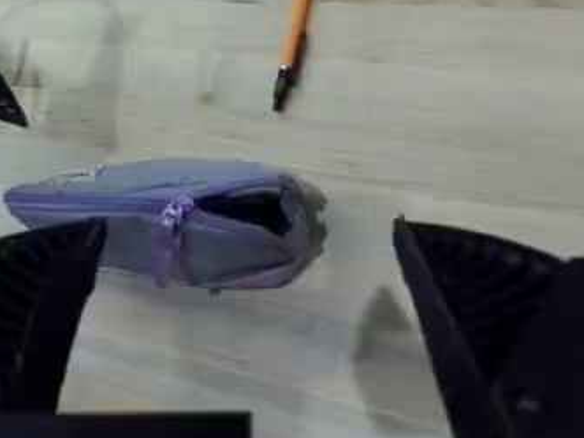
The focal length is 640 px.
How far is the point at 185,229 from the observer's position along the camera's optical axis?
15.34 inches

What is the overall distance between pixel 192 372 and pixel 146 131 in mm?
194

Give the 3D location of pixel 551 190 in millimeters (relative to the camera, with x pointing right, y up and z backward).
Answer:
(160, 18, -413)

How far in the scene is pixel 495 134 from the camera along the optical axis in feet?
1.41

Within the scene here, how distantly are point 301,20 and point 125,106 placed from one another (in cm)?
16.4

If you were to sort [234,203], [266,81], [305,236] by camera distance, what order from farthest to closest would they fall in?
[266,81] > [305,236] > [234,203]

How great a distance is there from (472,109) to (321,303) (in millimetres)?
166

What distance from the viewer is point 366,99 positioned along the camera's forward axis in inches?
18.18

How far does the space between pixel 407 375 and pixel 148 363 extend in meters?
0.19

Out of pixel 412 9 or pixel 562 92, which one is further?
pixel 412 9

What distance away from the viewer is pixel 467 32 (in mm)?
446

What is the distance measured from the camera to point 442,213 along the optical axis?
43.2 cm

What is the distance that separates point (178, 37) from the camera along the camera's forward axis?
0.52 metres

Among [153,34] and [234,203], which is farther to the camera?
[153,34]

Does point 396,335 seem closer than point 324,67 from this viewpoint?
Yes

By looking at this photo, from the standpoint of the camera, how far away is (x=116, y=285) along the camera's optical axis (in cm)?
50.2

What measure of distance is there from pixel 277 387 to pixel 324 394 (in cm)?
3.3

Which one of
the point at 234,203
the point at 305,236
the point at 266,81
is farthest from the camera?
the point at 266,81

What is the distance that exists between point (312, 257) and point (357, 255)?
32mm

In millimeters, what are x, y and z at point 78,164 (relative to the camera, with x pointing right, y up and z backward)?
(-182, 46, -534)

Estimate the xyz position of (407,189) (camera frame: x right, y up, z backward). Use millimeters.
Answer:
(77, 21, -442)

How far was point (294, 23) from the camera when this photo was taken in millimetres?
481

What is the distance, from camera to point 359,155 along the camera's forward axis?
456 mm
